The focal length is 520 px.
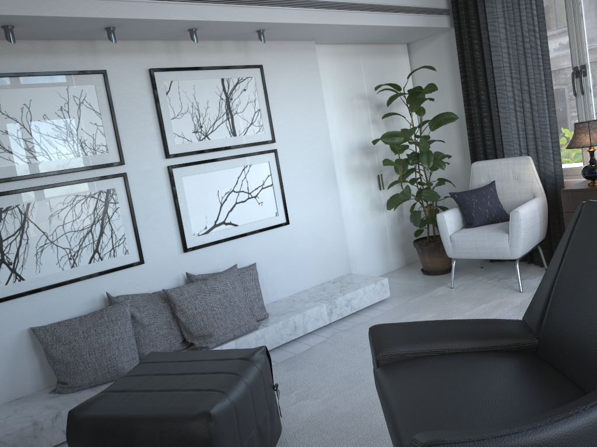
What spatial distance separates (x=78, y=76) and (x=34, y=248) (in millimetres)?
921

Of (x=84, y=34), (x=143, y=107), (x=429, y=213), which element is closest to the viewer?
(x=84, y=34)

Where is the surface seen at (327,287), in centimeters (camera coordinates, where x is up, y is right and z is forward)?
(-59, 20, 359)

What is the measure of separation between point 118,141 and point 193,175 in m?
0.48

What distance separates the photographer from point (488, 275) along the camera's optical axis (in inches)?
148

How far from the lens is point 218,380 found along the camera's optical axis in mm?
1795

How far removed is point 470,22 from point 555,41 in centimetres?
62

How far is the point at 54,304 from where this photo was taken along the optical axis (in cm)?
264

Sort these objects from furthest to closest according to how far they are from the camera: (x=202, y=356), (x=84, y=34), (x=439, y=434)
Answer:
(x=84, y=34), (x=202, y=356), (x=439, y=434)

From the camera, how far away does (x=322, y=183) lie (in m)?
3.75

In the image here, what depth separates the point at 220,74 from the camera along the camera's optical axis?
324 centimetres

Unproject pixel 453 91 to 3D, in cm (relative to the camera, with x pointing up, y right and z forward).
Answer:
(92, 128, 426)

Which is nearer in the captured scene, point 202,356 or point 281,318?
point 202,356

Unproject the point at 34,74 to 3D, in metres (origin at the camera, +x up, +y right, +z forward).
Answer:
(0.65, -1.32, 2.59)

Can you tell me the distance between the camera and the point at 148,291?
9.65 feet

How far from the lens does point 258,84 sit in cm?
342

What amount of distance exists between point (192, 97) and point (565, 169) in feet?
8.62

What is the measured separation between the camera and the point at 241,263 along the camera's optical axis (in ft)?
10.9

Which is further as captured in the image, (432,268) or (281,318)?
(432,268)

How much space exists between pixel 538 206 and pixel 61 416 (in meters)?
3.04

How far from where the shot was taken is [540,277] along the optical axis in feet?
11.5

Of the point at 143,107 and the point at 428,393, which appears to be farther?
the point at 143,107

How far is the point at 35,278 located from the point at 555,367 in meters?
2.32
